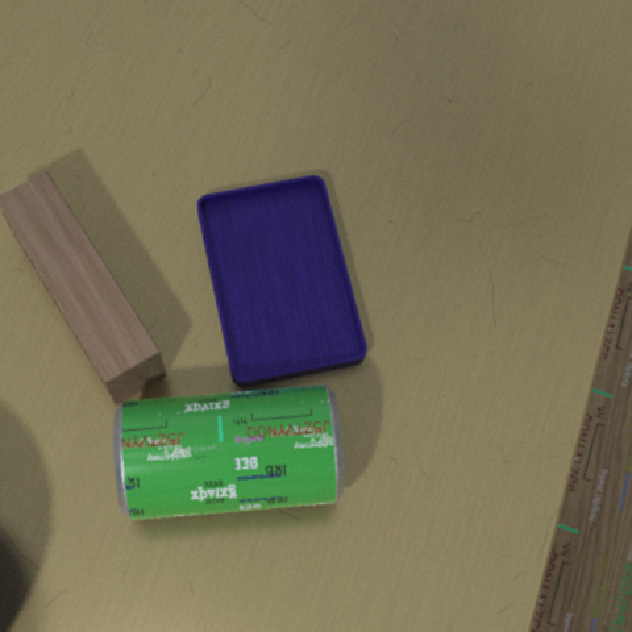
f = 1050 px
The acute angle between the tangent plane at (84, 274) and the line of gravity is 90 deg.
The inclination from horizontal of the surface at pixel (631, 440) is 0 deg.
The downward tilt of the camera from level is 69 deg.
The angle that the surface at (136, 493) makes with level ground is 47 deg.
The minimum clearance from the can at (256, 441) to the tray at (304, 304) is 0.019 metres.
